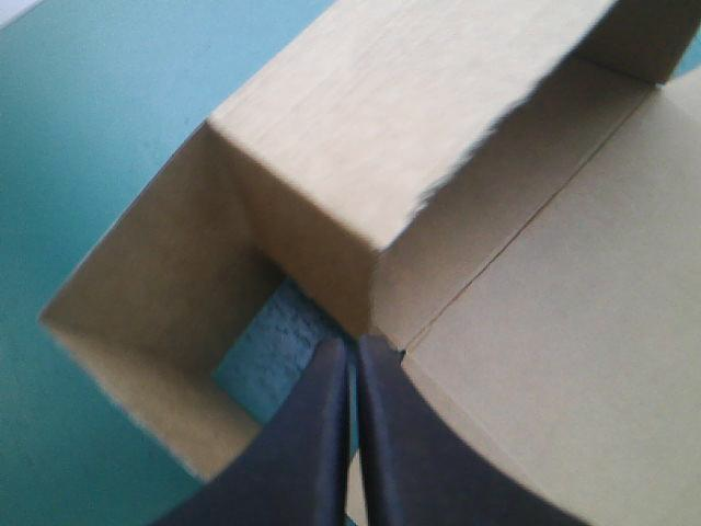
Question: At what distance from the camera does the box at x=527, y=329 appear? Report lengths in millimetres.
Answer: 370 millimetres, roughly.

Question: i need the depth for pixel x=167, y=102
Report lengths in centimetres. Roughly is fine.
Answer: The camera is 43 centimetres from pixel x=167, y=102.

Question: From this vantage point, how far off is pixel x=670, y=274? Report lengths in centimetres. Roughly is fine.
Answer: It's about 38 centimetres away.

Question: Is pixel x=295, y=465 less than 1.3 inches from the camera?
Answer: No.

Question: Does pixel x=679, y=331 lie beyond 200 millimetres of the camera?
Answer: Yes.

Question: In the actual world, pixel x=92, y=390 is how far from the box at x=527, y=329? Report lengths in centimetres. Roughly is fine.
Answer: Estimated: 29 centimetres.

